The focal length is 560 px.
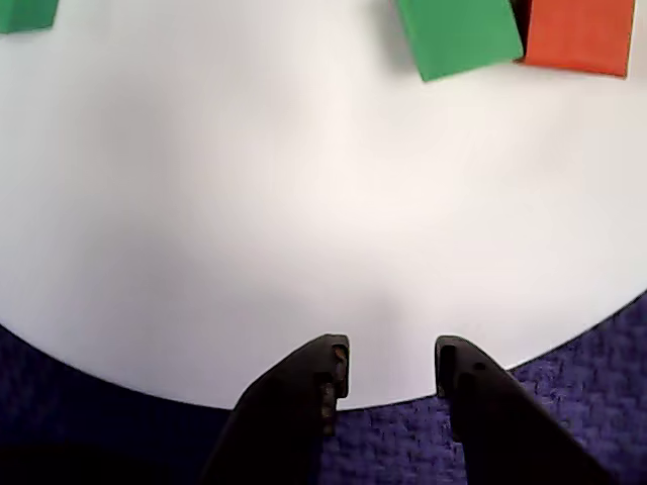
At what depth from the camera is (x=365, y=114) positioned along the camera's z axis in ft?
0.425

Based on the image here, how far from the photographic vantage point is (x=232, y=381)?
15.3 centimetres

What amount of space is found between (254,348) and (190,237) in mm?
35

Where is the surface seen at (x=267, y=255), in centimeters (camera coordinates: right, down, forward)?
(-2.5, 0.4, 14.3)

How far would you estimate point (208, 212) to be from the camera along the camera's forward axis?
141 mm

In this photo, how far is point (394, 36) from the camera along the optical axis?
0.123 m

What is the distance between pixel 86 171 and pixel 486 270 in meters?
0.112

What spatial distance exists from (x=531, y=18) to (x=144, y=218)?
11.1 cm

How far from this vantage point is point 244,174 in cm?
13.7

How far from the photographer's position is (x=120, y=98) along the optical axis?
132 mm

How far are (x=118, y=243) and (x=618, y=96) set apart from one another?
139 mm

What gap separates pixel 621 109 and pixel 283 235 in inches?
3.62

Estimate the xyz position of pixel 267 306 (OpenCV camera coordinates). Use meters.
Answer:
(-0.026, 0.018, 0.147)

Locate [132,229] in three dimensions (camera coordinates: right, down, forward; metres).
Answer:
(-0.064, -0.003, 0.142)

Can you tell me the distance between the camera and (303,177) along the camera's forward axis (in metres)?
0.136

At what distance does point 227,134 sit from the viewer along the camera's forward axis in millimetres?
135

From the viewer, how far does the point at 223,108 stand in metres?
0.133

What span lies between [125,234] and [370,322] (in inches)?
2.84
